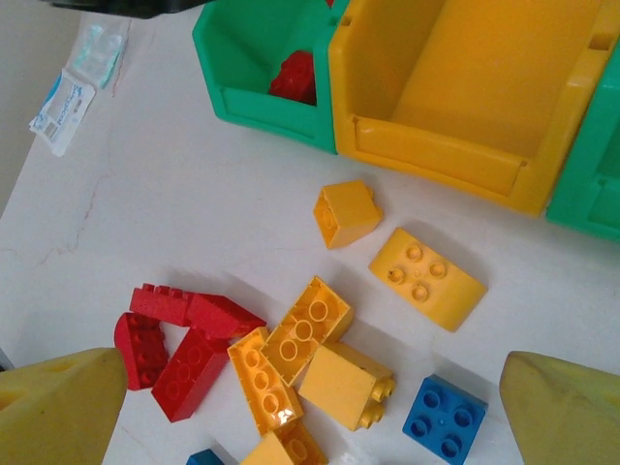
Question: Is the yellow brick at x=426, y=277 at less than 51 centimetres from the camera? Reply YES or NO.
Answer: YES

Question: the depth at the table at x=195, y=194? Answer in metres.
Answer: Around 0.344 metres.

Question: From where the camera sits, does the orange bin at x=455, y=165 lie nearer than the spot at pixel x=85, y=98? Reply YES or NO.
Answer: YES

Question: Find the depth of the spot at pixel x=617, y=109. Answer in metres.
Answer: It's about 0.136 metres away.

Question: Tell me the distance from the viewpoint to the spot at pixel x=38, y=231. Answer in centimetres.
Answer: 47.2 centimetres or so.

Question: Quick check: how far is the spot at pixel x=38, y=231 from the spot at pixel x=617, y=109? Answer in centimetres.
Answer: Around 56.3 centimetres, point to point.

